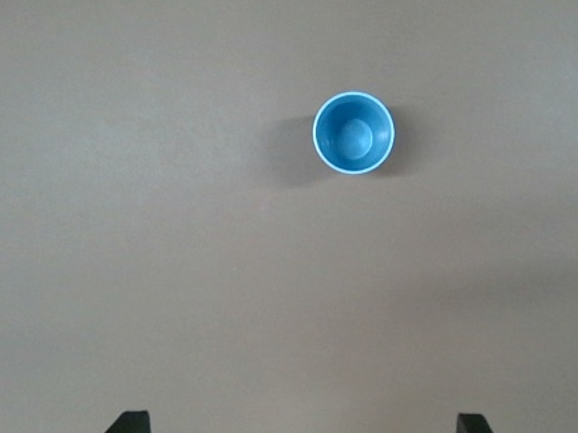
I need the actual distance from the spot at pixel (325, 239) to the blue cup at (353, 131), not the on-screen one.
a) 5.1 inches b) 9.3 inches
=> a) 5.1 inches
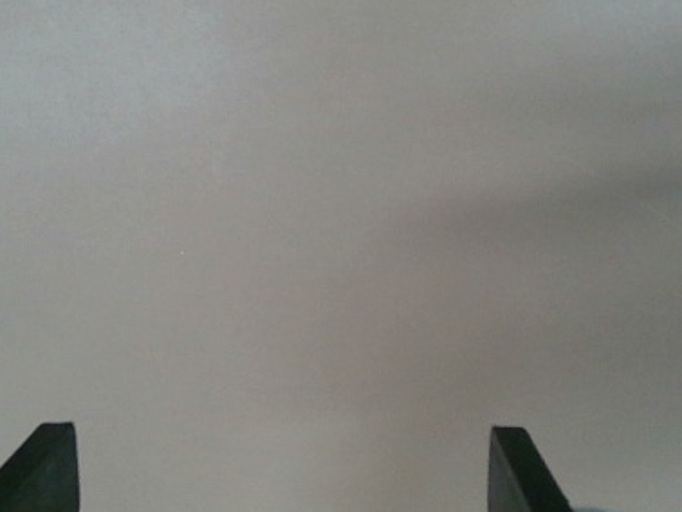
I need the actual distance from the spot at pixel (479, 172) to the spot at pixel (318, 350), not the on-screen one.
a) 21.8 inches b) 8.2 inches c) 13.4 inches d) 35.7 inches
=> b) 8.2 inches
